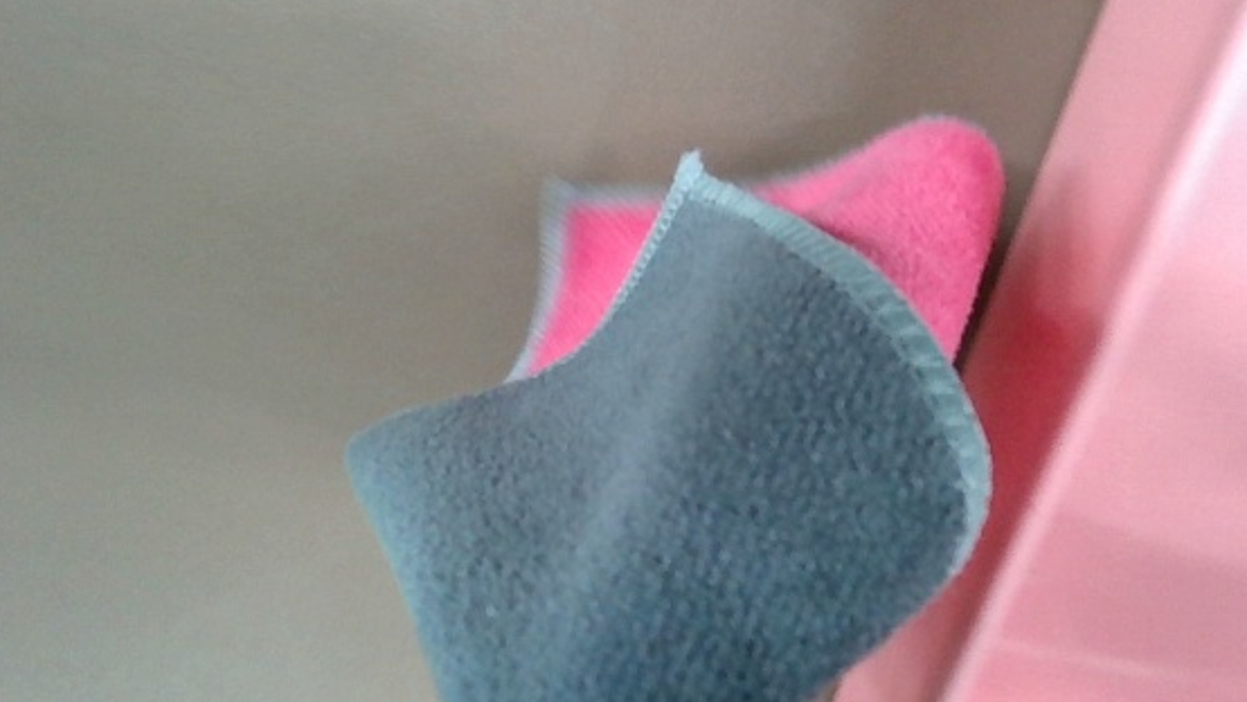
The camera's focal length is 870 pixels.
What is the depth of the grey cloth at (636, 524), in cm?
10.9
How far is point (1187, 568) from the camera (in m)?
0.273
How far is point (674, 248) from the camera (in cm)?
14.7
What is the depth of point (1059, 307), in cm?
18.4
